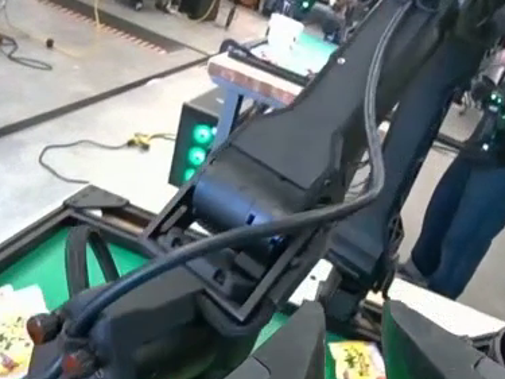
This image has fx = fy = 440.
> Q: lateral offset of the yellow packet at pixel (x=361, y=371) from the end effector's fingertips.
39 mm to the right
> The yellow packet at pixel (x=361, y=371) is how far from the camera?
roughly 507 mm
> wrist view, fingers at the yellow packet at pixel (x=361, y=371), up or down?
down
